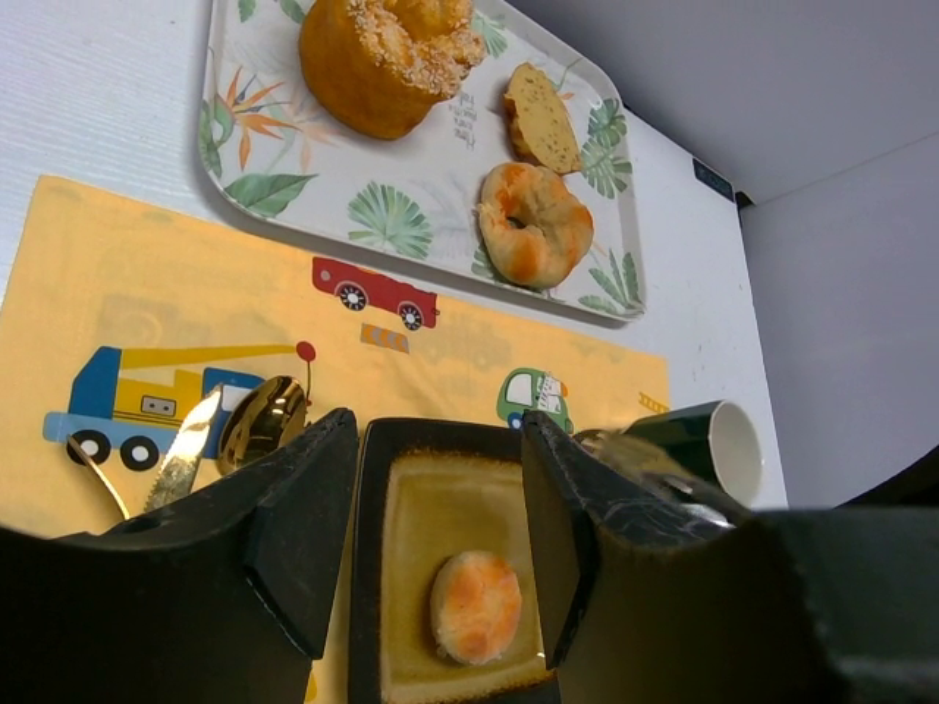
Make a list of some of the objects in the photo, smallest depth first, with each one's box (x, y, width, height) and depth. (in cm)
yellow placemat: [0, 177, 668, 358], 30.5 cm
gold spoon: [217, 375, 90, 100], 31.3 cm
small round bread: [431, 551, 91, 115], 35.7 cm
black rectangular tray: [348, 418, 212, 286], 36.2 cm
bagel: [299, 0, 187, 139], 36.7 cm
white floral tray: [198, 0, 448, 320], 38.1 cm
green cup: [624, 400, 139, 106], 44.4 cm
bagel: [478, 163, 116, 126], 48.8 cm
bread slice: [505, 63, 76, 112], 52.8 cm

